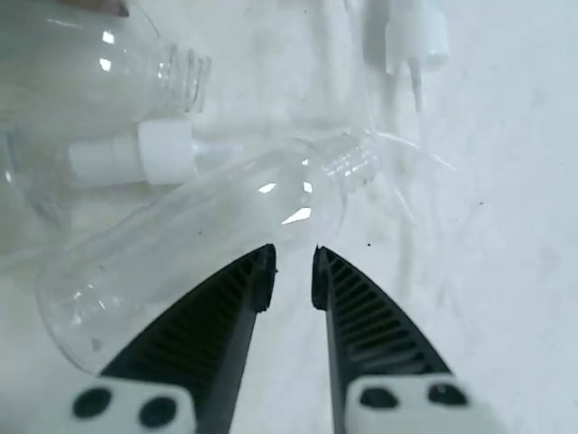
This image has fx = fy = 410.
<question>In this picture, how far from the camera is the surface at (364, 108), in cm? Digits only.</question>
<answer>17.7</answer>
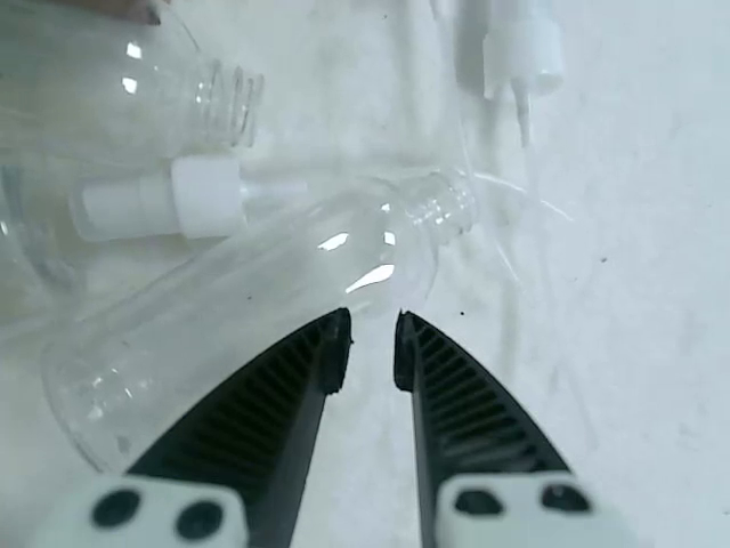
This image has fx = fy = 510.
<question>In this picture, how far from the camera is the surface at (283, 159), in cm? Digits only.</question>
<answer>16.5</answer>
